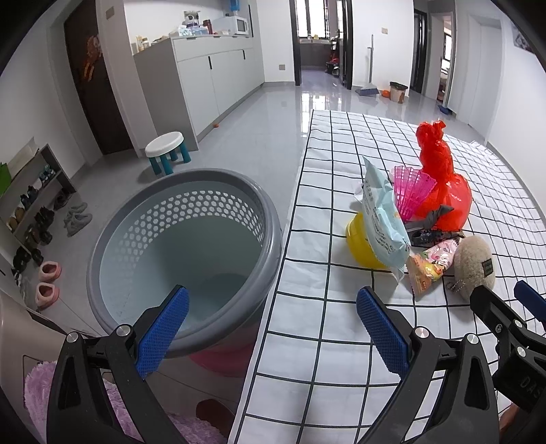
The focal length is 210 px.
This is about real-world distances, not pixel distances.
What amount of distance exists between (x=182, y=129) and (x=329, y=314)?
146.6 centimetres

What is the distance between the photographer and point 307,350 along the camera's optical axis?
0.15 m

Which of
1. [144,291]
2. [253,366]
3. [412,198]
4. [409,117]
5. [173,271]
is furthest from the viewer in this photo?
[409,117]

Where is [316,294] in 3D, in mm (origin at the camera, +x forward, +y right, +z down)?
(185, 40, 61)

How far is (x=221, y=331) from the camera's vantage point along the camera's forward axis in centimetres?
14.9

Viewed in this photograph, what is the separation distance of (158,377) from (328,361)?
63.9cm

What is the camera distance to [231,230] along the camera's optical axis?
1.148ft

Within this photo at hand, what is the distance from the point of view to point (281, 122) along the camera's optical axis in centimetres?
155.7

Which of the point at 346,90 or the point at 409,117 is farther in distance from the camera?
the point at 346,90

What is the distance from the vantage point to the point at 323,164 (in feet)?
1.04

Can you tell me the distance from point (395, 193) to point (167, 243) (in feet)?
1.22

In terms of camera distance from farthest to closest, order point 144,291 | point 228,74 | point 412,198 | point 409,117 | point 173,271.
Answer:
1. point 409,117
2. point 228,74
3. point 173,271
4. point 144,291
5. point 412,198

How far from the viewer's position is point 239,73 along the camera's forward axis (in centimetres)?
172.1

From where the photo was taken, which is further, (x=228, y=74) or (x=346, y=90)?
(x=346, y=90)

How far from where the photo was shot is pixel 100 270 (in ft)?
0.68

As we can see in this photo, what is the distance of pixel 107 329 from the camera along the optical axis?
0.463 feet

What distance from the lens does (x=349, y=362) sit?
14.0 cm

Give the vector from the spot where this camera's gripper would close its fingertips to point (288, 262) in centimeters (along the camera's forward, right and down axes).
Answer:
(7.9, 1.5, 0.0)

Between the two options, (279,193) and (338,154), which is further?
(279,193)

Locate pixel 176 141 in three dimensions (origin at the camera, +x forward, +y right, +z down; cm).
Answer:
(105.9, -56.6, -51.0)

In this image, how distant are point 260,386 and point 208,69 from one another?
5.827ft

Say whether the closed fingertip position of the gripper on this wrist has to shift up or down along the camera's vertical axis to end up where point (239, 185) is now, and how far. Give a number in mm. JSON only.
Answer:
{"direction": "up", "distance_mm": 92}

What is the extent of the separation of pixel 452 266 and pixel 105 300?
429 mm

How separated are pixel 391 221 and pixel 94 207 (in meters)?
1.66

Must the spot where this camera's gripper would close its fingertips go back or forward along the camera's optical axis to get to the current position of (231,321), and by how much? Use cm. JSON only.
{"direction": "forward", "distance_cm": 2.3}

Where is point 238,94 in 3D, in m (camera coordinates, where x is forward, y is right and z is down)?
(1.835, -0.362, -1.392)

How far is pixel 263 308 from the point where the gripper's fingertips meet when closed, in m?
0.06
